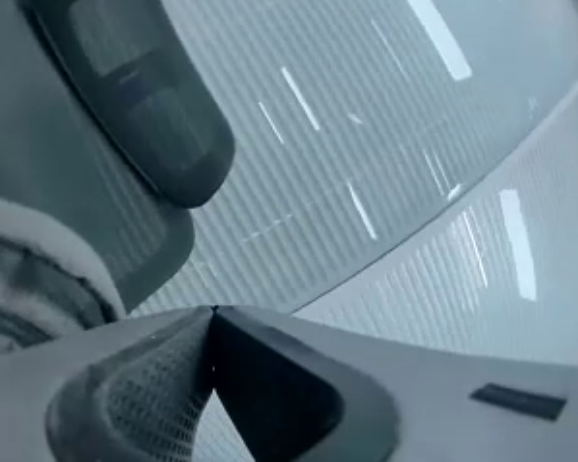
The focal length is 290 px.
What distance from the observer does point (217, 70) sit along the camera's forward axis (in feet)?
1.482

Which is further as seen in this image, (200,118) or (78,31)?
(200,118)

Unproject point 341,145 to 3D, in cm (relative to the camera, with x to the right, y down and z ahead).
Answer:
(10.2, -15.5, 54.3)

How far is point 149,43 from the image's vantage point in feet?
0.937

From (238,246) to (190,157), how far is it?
211 millimetres

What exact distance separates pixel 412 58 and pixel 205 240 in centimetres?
55.6

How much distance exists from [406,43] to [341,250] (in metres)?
0.445

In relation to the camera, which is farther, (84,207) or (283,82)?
(283,82)

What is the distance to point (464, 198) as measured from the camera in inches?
24.75

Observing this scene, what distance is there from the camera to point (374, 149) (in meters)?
0.562

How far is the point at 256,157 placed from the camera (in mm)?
506

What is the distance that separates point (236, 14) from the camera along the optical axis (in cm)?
43.5

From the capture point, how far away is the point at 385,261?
608mm

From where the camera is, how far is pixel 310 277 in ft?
1.923

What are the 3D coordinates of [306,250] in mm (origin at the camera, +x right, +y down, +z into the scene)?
(33, 37, 571)

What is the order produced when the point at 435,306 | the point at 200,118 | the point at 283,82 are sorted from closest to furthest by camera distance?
the point at 200,118 < the point at 283,82 < the point at 435,306

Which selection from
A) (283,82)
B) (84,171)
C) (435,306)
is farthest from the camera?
(435,306)

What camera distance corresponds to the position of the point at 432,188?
0.614 metres

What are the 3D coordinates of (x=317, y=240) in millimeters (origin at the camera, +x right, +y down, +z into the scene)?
(55, 19, 573)

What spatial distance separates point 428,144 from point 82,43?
636 millimetres

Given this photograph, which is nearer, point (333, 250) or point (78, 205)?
point (78, 205)

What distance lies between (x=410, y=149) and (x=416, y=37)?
0.242 meters

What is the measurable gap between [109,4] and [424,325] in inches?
32.73
